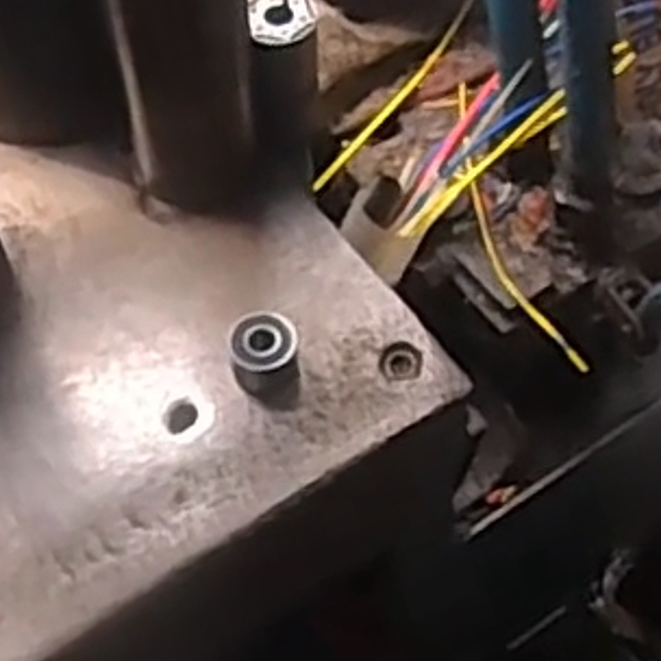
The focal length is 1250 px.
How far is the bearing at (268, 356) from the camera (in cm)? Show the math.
Endpoints: (263, 312), (263, 400)
True size: about 4.0 cm
Apparent size = 400 - 312 = 88 px
Depth = focal length * true size / apparent size = 1250 * 4.0 / 88 = 56.8 cm
